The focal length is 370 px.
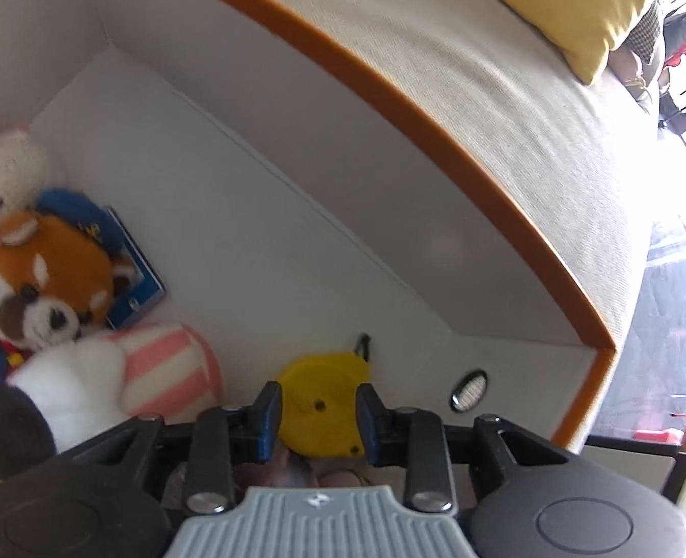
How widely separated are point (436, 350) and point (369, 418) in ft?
0.470

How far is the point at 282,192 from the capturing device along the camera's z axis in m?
0.220

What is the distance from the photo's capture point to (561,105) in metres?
0.336

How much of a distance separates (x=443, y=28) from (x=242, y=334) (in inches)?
12.79

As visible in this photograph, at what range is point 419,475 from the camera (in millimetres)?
65

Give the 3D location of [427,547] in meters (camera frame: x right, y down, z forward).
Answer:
(0.013, 0.038, 0.044)

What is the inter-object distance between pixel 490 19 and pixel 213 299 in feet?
1.332

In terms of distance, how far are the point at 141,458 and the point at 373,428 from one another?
6.0 cm

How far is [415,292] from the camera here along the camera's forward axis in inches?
9.31

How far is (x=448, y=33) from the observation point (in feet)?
0.989

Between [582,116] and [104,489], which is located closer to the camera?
[104,489]

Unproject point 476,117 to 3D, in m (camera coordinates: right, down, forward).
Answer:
(0.110, -0.134, 0.284)

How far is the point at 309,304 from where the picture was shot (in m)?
0.217

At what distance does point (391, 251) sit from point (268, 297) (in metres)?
0.074

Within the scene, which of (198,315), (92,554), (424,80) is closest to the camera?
(92,554)

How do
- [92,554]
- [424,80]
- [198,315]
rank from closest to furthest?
[92,554] < [198,315] < [424,80]

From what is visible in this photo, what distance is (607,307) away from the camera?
1.023 feet

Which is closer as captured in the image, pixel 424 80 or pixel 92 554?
pixel 92 554

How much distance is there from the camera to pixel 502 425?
84mm

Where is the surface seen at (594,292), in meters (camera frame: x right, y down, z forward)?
(0.236, 0.007, 0.305)

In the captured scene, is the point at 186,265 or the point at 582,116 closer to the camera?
the point at 186,265

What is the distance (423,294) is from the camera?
0.760 feet

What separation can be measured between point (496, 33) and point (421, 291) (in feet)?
1.035
